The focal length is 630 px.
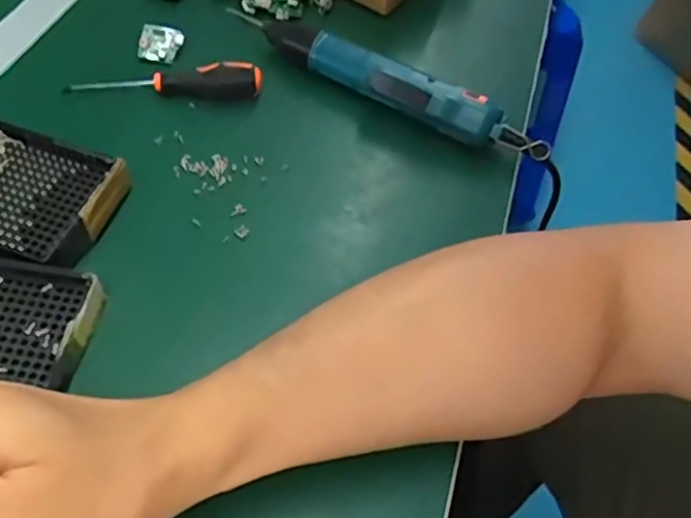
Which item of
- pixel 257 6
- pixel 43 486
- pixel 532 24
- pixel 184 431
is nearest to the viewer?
pixel 43 486

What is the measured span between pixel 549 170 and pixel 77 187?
12.99 inches

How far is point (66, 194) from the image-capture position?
39.7 centimetres

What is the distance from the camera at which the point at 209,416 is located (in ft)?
0.84

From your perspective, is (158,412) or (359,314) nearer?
(158,412)

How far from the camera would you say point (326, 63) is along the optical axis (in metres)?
0.49

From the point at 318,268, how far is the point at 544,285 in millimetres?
150

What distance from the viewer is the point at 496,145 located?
0.46 metres

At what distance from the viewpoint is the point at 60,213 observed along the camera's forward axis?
387 millimetres

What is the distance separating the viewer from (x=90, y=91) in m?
0.47

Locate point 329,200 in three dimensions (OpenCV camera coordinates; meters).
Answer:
(-0.011, -0.040, 0.436)

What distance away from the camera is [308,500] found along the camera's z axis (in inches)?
12.48

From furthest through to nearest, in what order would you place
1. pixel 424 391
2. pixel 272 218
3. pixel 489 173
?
1. pixel 489 173
2. pixel 272 218
3. pixel 424 391

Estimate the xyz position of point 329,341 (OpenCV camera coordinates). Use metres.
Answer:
(-0.007, 0.037, 0.284)

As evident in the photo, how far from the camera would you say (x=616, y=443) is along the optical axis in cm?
46.4

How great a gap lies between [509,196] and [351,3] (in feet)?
0.78

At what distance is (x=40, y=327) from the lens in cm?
34.2

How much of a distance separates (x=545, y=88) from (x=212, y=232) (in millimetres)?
969

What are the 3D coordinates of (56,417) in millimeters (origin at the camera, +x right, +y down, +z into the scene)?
(-106, 58, 228)

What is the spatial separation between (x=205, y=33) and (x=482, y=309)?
0.35 meters

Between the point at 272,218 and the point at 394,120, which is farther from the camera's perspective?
the point at 394,120

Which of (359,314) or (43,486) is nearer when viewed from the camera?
(43,486)

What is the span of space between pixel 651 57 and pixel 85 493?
1972 mm
